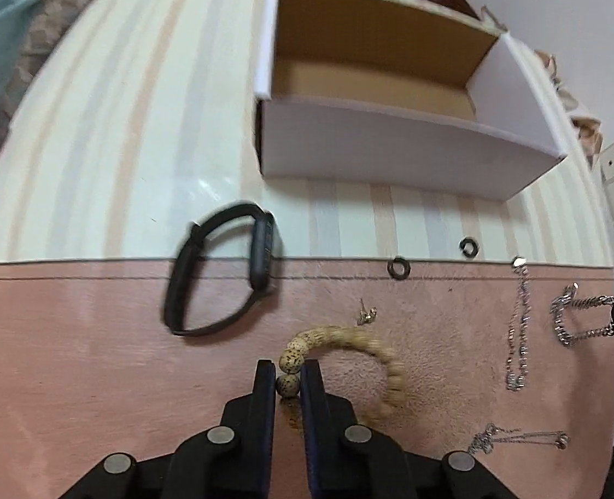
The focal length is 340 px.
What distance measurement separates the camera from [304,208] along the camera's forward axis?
19.8 centimetres

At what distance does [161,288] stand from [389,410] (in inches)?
5.66

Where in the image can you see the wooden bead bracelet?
(354, 343)

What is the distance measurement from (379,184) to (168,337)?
15.7cm

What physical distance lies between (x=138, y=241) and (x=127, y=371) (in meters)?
0.07

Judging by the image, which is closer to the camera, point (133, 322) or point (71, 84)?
point (133, 322)

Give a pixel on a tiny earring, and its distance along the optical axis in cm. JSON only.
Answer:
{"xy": [368, 314], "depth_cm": 18.3}

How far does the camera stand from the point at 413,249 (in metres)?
0.20

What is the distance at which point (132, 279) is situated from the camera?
17.1 centimetres

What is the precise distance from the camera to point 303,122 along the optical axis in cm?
15.0

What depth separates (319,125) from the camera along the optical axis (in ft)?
0.50

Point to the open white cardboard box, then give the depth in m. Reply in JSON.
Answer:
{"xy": [392, 151], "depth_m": 0.173}

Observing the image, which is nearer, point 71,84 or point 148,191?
point 148,191

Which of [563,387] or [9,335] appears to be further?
[563,387]

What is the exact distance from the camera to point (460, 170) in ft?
0.61

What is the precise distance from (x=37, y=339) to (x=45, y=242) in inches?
2.49

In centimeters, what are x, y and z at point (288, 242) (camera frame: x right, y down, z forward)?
(-1.0, -0.4, 19.0)

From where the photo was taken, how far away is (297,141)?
16.6cm

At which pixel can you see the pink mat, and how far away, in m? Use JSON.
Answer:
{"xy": [64, 376], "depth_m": 0.147}

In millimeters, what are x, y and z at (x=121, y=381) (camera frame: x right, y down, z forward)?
(-101, 71, 153)

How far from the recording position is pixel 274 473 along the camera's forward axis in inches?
5.88

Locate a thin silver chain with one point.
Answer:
[521, 326]

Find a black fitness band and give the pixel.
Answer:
[223,272]
